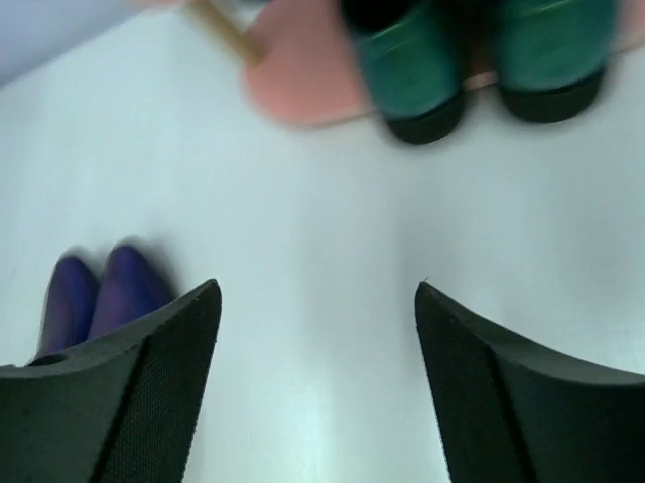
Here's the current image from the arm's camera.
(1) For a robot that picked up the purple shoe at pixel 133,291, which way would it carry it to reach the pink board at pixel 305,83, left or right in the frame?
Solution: right
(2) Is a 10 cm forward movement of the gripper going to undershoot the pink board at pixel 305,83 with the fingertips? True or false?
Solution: true
